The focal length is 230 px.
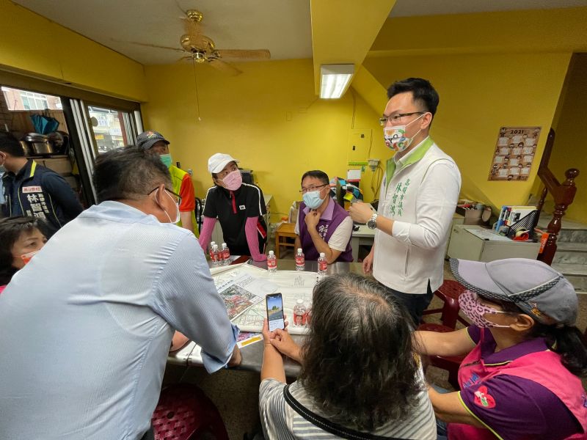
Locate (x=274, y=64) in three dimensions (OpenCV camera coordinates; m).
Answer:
(-0.31, -2.50, 3.72)

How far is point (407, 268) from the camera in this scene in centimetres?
126

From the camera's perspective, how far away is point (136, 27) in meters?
2.59

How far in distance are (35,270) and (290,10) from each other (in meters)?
2.86

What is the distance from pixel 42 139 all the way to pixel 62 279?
9.93ft

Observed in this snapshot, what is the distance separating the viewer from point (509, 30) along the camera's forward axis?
2.42 m

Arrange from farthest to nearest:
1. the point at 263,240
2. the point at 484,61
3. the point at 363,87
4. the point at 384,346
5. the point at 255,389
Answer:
1. the point at 363,87
2. the point at 484,61
3. the point at 263,240
4. the point at 255,389
5. the point at 384,346

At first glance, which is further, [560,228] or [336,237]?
[560,228]

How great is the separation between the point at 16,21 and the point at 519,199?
19.0 ft

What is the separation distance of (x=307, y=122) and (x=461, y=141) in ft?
7.41

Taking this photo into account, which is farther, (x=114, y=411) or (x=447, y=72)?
(x=447, y=72)

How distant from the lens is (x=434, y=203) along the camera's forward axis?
1094 millimetres

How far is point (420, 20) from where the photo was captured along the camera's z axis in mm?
2498

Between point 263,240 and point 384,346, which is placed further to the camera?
point 263,240

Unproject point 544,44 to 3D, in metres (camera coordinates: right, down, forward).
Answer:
(2.62, -1.83, 2.41)

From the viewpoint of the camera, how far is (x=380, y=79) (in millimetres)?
2816

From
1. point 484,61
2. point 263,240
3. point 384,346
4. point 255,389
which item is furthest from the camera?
point 484,61

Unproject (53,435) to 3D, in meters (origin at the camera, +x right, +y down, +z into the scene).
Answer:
(-0.58, 0.52, 0.56)

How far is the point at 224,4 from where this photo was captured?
2180mm

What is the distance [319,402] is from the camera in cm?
58

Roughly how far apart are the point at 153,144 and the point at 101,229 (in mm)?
2016

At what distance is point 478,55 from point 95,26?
4.29 meters

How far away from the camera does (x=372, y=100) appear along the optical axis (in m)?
3.49
